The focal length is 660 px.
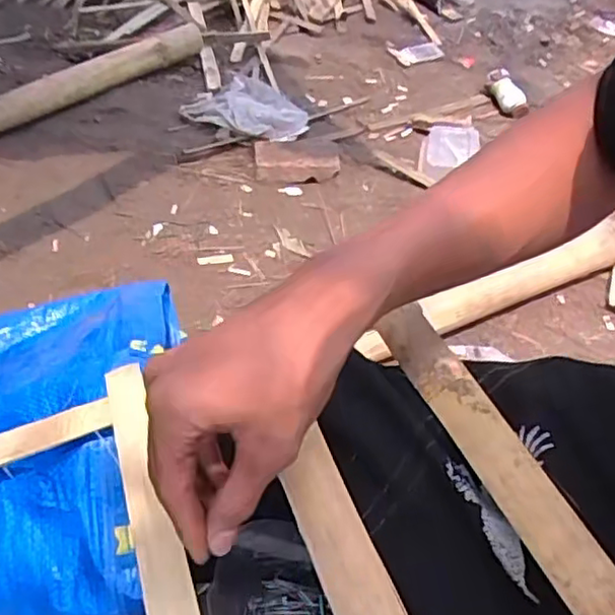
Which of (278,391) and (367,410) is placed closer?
(278,391)

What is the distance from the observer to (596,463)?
390 mm

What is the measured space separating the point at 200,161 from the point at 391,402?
35.72 inches

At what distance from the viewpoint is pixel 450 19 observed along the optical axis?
5.726 feet

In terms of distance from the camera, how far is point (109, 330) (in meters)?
0.673

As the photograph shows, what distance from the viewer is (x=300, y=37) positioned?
1651 mm

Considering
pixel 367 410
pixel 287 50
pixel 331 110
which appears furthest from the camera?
pixel 287 50

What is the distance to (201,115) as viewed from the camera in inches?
52.29

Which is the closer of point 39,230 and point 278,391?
point 278,391

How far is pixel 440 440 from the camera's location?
41.8cm

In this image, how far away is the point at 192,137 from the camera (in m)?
1.269

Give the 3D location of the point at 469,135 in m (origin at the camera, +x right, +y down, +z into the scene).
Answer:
(0.321, -0.341, 1.303)

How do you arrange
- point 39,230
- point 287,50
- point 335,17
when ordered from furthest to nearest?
point 335,17
point 287,50
point 39,230

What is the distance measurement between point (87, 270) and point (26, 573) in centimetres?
62.0

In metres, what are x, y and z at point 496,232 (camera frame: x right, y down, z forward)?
(0.103, -0.041, 0.359)

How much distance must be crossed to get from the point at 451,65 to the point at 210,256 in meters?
0.870

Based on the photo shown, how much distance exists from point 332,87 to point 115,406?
1.203 meters

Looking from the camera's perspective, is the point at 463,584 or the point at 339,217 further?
the point at 339,217

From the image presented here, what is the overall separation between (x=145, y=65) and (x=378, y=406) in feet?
4.032

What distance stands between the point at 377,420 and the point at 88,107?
1.146m

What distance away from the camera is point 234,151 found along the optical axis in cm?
126.9

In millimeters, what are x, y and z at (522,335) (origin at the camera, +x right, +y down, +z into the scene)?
(315, 41, 970)

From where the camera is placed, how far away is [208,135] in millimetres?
1280
